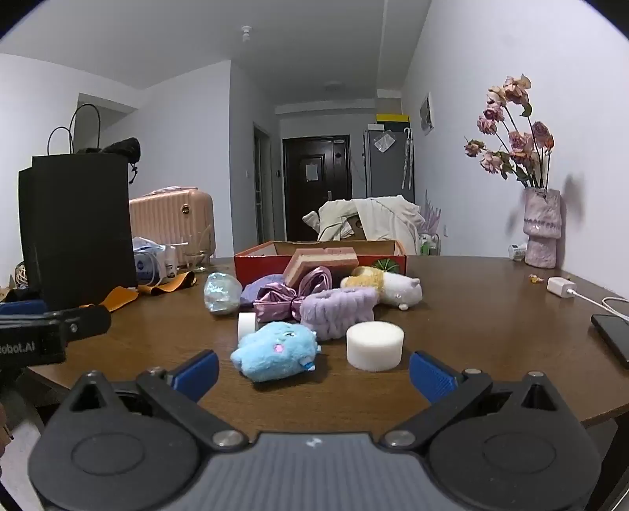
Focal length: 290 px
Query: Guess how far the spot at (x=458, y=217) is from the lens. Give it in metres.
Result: 1.716m
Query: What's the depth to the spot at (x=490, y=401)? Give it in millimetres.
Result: 75mm
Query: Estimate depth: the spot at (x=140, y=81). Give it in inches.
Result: 97.3in
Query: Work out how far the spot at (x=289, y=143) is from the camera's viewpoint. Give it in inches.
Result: 186.6in
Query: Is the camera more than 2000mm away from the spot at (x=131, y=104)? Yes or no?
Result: yes
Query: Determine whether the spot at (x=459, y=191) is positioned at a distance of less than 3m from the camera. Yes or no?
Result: yes
